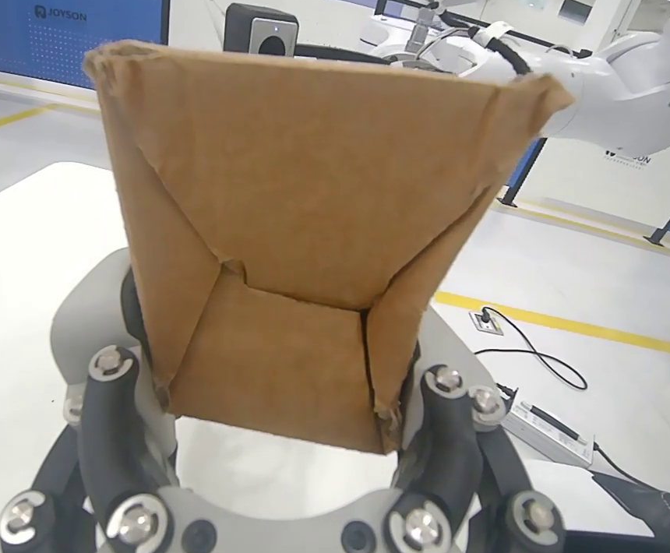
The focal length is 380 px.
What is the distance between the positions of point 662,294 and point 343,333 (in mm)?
3099

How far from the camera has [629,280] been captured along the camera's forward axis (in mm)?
2509

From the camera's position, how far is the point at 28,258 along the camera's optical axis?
0.339 m

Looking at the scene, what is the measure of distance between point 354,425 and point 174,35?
3.080 meters

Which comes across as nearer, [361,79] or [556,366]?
[361,79]

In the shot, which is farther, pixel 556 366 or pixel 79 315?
pixel 556 366

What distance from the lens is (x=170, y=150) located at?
0.232 ft

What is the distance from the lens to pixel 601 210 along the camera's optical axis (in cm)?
337.5

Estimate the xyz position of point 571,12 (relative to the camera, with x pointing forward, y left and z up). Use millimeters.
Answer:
(4558, -2809, 3121)

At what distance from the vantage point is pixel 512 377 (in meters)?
1.439

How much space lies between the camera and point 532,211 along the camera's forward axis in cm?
318.1

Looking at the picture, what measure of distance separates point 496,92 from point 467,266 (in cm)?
215.8

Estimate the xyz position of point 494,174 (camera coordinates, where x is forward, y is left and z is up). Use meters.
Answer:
(0.074, -0.030, 0.019)

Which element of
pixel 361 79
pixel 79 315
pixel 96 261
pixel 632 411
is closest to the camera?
pixel 361 79

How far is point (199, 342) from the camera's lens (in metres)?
0.097

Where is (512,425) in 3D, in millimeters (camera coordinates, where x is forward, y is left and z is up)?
(1175, -530, -447)

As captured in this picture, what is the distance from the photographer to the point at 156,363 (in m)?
0.093

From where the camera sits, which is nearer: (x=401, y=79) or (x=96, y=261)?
(x=401, y=79)

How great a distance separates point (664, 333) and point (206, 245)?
261.5 cm

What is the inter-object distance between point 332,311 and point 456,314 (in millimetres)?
1698

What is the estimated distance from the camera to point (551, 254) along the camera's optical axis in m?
2.521

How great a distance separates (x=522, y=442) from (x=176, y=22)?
301.0 centimetres

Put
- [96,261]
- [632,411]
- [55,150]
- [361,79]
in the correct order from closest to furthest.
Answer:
1. [361,79]
2. [96,261]
3. [632,411]
4. [55,150]
